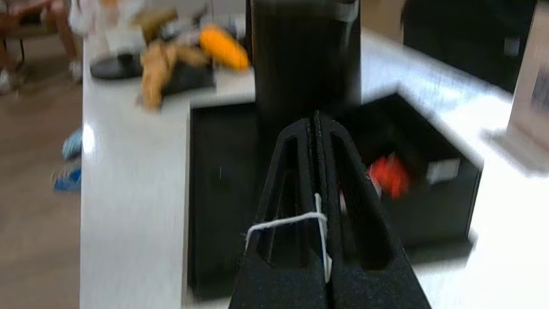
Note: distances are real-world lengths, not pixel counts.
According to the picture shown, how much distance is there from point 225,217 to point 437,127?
0.224 meters

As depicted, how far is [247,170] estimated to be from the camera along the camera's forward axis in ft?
1.681

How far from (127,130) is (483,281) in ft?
1.638

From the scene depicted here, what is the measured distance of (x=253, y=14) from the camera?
18.51 inches

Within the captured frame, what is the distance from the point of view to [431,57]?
0.895 m

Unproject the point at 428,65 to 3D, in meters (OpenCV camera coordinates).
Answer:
(0.277, -0.161, 0.764)

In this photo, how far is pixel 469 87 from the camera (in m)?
0.673

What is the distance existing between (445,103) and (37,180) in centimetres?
209.3

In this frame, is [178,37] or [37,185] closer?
[178,37]

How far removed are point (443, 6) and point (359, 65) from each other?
454 millimetres

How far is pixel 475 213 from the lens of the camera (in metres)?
0.425

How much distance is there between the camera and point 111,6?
35.83 inches

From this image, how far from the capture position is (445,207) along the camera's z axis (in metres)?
0.345

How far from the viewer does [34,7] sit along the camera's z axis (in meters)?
2.995

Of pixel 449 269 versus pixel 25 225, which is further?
pixel 25 225

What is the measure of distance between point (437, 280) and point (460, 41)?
0.622 meters

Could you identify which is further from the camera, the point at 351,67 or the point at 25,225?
the point at 25,225

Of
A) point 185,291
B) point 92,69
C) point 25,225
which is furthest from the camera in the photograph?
point 25,225

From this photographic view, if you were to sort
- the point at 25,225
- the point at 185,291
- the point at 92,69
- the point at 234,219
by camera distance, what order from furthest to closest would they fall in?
the point at 25,225, the point at 92,69, the point at 234,219, the point at 185,291

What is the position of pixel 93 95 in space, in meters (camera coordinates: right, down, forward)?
(-0.321, -0.106, 0.762)

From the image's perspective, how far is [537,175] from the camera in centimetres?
46.5

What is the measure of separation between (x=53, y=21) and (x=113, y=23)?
2.600 meters

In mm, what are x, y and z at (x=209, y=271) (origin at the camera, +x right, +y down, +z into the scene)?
(-56, 101, 374)
